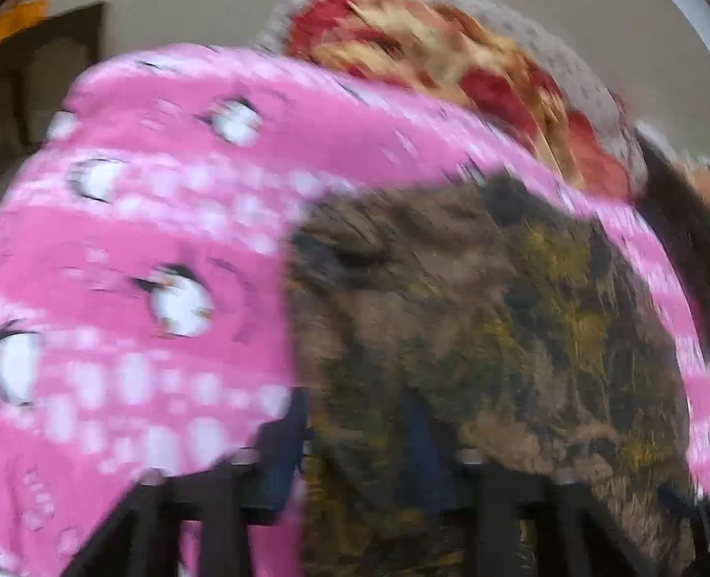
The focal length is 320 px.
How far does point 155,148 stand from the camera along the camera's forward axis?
7.13 inches

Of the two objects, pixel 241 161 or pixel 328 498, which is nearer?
pixel 328 498

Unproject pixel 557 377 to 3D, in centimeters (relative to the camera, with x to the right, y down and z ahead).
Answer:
(13.9, 5.8, 17.8)

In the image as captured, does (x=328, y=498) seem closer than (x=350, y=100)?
Yes

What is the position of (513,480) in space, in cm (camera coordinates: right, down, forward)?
(4.3, 5.1, 6.5)

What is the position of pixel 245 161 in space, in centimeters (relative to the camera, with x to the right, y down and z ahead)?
(-7.2, -8.6, 19.0)

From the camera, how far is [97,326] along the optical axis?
0.121 meters

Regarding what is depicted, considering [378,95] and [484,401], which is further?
[378,95]

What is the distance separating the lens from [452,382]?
0.152 m

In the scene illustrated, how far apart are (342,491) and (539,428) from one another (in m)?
0.124

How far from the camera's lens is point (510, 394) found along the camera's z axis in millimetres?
161

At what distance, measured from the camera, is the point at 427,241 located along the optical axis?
7.75 inches

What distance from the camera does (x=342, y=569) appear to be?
0.090 meters

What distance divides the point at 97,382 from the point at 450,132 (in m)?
0.313

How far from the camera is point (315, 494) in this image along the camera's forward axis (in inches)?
4.38

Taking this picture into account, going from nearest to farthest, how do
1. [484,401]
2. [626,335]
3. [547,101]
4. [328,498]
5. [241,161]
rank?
1. [328,498]
2. [484,401]
3. [241,161]
4. [626,335]
5. [547,101]

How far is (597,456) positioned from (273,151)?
12.32 inches

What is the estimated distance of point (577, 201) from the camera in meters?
0.375

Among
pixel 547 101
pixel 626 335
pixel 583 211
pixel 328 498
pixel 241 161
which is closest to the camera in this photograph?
pixel 328 498

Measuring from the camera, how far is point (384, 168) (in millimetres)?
207

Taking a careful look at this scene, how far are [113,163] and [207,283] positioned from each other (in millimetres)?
135

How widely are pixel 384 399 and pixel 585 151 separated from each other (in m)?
0.959

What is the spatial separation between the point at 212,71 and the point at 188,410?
0.803 feet
